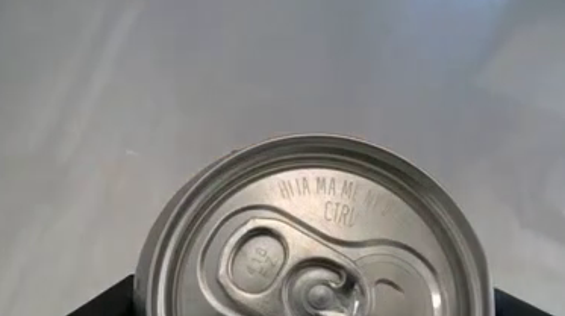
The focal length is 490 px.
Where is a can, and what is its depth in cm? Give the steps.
Pixel: (315, 291)
Edge pixels: (137, 307), (491, 307)
Apparent span = 491 - 137 = 354 px
Physical span ~ 6.0 cm
Distance from the camera = focal length * physical span / apparent span = 490 * 6.0 / 354 = 8.3 cm
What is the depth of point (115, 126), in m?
0.278
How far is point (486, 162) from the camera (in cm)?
32.4
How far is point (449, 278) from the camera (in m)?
0.086
